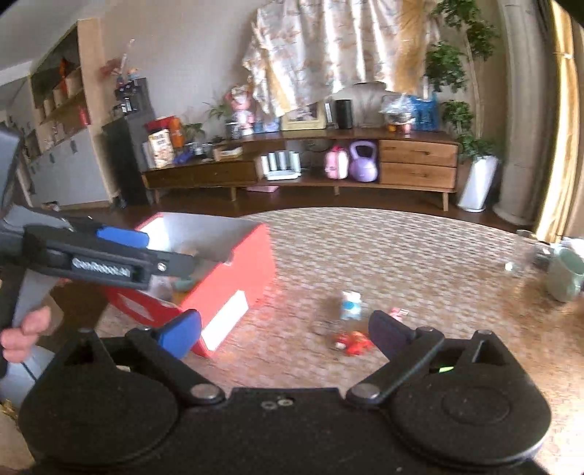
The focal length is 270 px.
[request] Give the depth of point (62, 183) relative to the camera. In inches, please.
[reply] 106.7 in
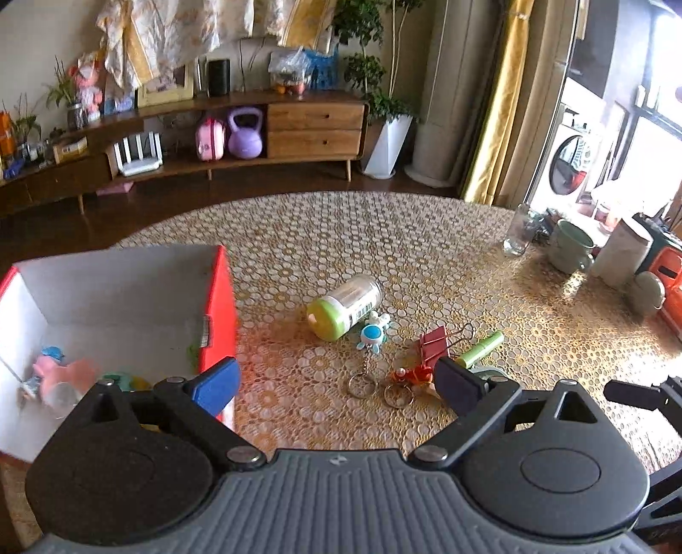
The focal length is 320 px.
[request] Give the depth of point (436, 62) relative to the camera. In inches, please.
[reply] 55.1 in
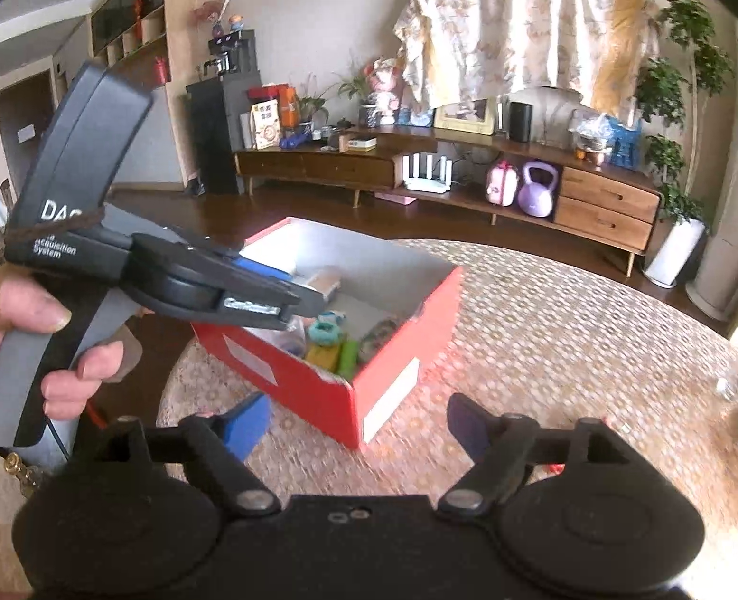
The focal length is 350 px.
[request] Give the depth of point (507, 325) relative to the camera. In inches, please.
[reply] 18.7 in
